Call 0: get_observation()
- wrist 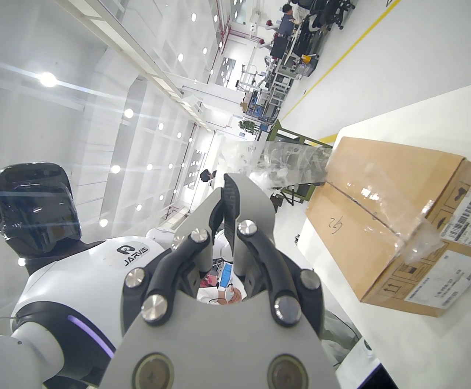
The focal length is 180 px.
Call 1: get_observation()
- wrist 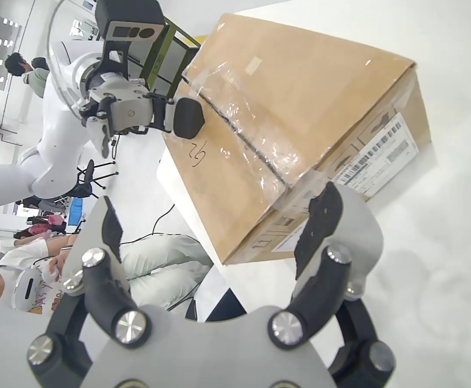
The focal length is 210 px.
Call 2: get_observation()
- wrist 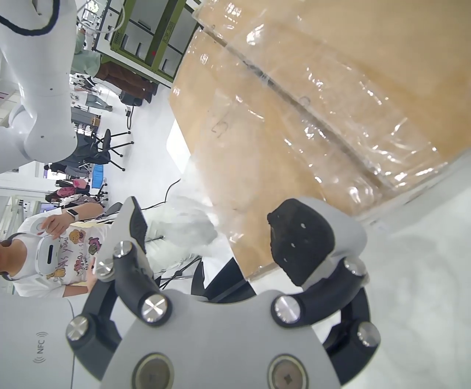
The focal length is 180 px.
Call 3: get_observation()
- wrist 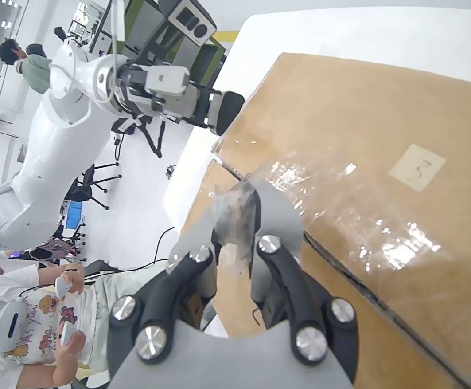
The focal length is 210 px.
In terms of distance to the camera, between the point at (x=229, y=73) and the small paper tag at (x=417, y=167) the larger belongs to the point at (x=229, y=73).
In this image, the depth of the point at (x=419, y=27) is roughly 10.0 in.
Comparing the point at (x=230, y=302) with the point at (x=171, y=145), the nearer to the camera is the point at (x=230, y=302).
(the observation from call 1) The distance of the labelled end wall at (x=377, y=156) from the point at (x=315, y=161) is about 3.1 in.
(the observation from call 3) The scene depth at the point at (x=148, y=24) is 57.4 in.
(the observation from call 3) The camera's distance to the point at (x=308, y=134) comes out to 6.2 in.
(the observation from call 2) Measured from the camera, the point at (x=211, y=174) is 7.4 in away.
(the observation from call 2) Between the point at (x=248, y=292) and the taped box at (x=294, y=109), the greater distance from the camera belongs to the point at (x=248, y=292).
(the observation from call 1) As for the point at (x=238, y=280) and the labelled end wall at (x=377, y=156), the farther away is the point at (x=238, y=280).
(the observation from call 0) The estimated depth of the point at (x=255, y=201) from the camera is 4.0 in.
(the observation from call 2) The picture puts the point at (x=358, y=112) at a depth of 3.5 in.
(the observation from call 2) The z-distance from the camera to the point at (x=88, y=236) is 32.6 in.
